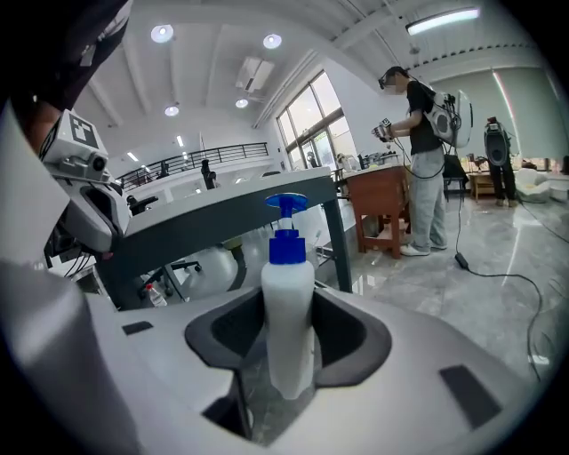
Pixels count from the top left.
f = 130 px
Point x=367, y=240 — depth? 43.7 in.
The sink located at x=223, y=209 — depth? 10.3 in.
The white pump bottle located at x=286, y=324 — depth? 3.4 in.
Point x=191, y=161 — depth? 193.1 in.
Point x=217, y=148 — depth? 210.8 in.
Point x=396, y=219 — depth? 33.4 in.
